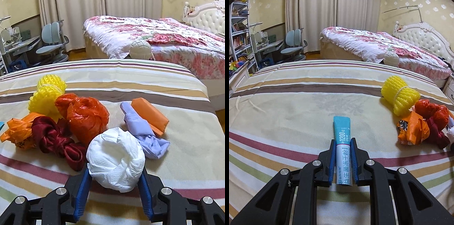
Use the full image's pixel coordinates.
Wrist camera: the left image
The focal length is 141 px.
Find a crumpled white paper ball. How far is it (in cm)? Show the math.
Position in the image: (116, 156)
Edges: (104, 187), (126, 130)
Span in the image = √((126 - 104)² + (187 - 130)²) = 61 px
Real span ≈ 4.5 cm
Distance from the camera = focal length × real span / span in the image = 141 × 4.5 / 61 = 10.4 cm
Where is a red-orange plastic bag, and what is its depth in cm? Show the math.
Position in the image: (83, 115)
Edges: (68, 125), (97, 99)
Span in the image = √((97 - 68)² + (125 - 99)²) = 39 px
Real span ≈ 3.9 cm
Distance from the camera = focal length × real span / span in the image = 141 × 3.9 / 39 = 14.1 cm
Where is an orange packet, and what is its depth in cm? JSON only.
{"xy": [149, 113], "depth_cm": 16.1}
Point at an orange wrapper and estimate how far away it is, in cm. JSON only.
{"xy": [20, 130], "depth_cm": 12.7}
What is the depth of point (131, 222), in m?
0.098
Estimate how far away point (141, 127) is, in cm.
14.2
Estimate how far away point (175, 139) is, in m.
0.156
